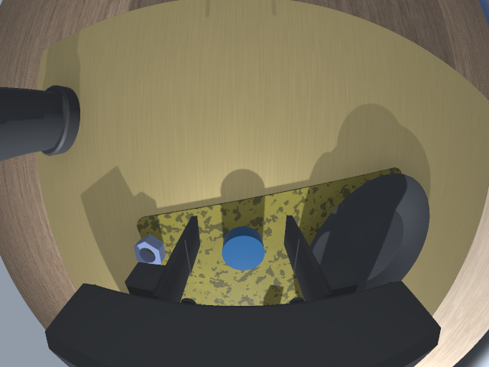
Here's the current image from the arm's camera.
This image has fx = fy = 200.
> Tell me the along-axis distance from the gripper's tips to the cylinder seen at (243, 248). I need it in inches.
approximately 1.9 in
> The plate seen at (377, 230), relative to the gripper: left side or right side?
right
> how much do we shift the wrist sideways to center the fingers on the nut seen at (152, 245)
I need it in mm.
left 98 mm
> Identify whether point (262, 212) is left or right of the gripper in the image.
right
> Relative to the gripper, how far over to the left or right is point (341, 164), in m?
right 0.107 m
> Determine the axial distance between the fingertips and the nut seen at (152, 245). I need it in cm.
approximately 5.1 cm
